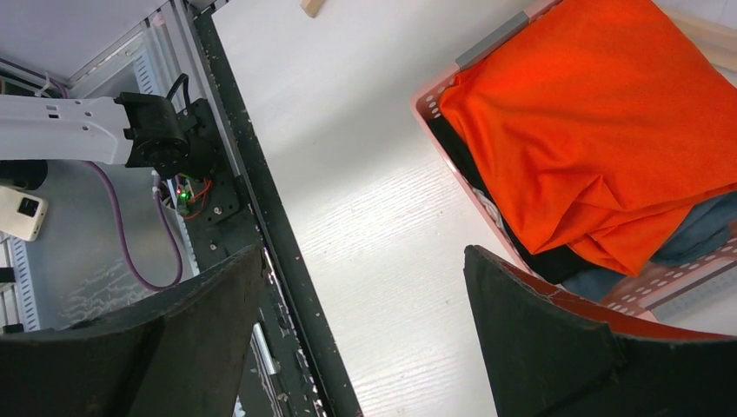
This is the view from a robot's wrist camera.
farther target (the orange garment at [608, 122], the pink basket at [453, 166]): the pink basket
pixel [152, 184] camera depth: 0.600 meters
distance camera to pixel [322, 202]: 0.505 meters
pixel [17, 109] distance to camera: 0.355 meters
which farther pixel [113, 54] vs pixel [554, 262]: pixel [113, 54]
